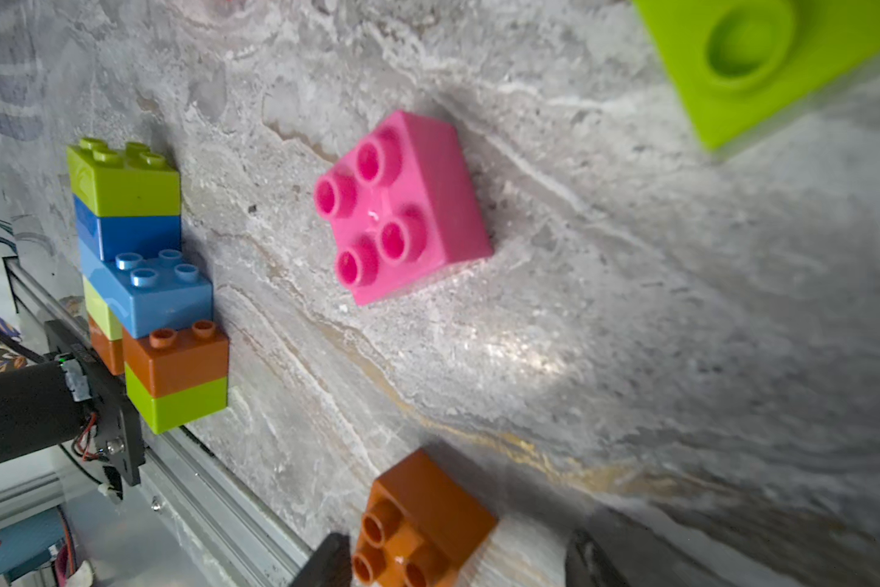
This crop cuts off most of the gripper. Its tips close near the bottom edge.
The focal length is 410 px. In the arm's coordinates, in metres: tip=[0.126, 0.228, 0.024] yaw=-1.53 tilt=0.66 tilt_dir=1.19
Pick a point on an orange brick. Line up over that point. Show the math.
Orange brick: at (426, 525)
Spot straight below the gripper: (504, 511)
Gap right in the image: about -0.013 m
Gap up in the image: about 0.001 m
Image right, in the arm's axes = (cos(yaw), sin(yaw)) = (cos(-1.53), sin(-1.53)) = (0.041, -0.999)
Image up, in the arm's axes = (-sin(yaw), cos(yaw)) = (0.999, 0.041)
Move = gap right * image right + gap up * image up = -0.013 * (0.041, -0.999) + 0.001 * (0.999, 0.041) = (0.000, 0.013) m
New position = tip + move = (0.126, 0.228) + (0.000, 0.013) = (0.126, 0.241) m
Length of the move = sqrt(0.000^2 + 0.013^2) = 0.013 m
Lined up already (within 0.02 m)? 0.013 < 0.02, so yes
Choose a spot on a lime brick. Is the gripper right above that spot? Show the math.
Lime brick: at (759, 33)
Spot straight below the gripper: (504, 511)
Gap right in the image: about 0.045 m
Gap up in the image: about 0.091 m
Image right, in the arm's axes = (cos(yaw), sin(yaw)) = (cos(-1.53), sin(-1.53)) = (0.041, -0.999)
Image up, in the arm's axes = (-sin(yaw), cos(yaw)) = (0.999, 0.041)
Move = gap right * image right + gap up * image up = 0.045 * (0.041, -0.999) + 0.091 * (0.999, 0.041) = (0.093, -0.041) m
New position = tip + move = (0.126, 0.228) + (0.093, -0.041) = (0.219, 0.187) m
Length of the move = sqrt(0.093^2 + (-0.041)^2) = 0.102 m
Lined up (within 0.02 m)? 0.102 >= 0.02, so no
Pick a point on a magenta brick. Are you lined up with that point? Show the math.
Magenta brick: at (394, 196)
Spot straight below the gripper: (504, 511)
Gap right in the image: about -0.017 m
Gap up in the image: about 0.076 m
Image right, in the arm's axes = (cos(yaw), sin(yaw)) = (cos(-1.53), sin(-1.53)) = (0.041, -0.999)
Image up, in the arm's axes = (-sin(yaw), cos(yaw)) = (0.999, 0.041)
Move = gap right * image right + gap up * image up = -0.017 * (0.041, -0.999) + 0.076 * (0.999, 0.041) = (0.075, 0.020) m
New position = tip + move = (0.126, 0.228) + (0.075, 0.020) = (0.201, 0.248) m
Length of the move = sqrt(0.075^2 + 0.020^2) = 0.078 m
Lined up (within 0.02 m)? 0.078 >= 0.02, so no
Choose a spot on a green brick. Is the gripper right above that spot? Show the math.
Green brick: at (126, 185)
Spot straight below the gripper: (504, 511)
Gap right in the image: about -0.172 m
Gap up in the image: about 0.085 m
Image right, in the arm's axes = (cos(yaw), sin(yaw)) = (cos(-1.53), sin(-1.53)) = (0.041, -0.999)
Image up, in the arm's axes = (-sin(yaw), cos(yaw)) = (0.999, 0.041)
Move = gap right * image right + gap up * image up = -0.172 * (0.041, -0.999) + 0.085 * (0.999, 0.041) = (0.078, 0.175) m
New position = tip + move = (0.126, 0.228) + (0.078, 0.175) = (0.204, 0.403) m
Length of the move = sqrt(0.078^2 + 0.175^2) = 0.192 m
Lined up (within 0.02 m)? 0.192 >= 0.02, so no
